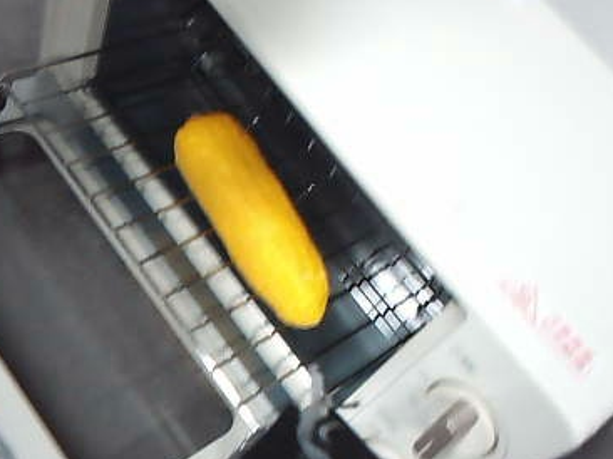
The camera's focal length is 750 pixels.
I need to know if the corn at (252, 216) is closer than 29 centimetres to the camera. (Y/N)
N

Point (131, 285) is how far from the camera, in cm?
around 47.7 centimetres

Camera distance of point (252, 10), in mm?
around 344 millimetres

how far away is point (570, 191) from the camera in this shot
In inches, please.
around 14.1 inches

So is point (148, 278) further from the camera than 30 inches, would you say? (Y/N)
N

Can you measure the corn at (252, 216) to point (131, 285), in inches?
around 4.8 inches

